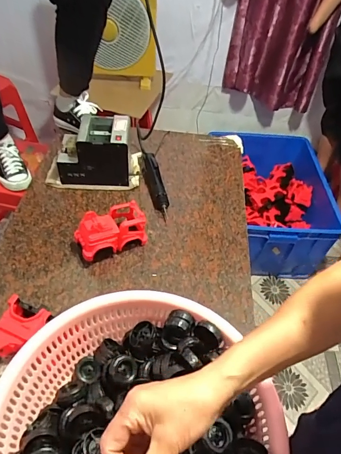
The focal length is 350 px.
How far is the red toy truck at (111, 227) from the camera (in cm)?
78.8
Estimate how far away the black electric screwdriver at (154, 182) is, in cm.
95.6
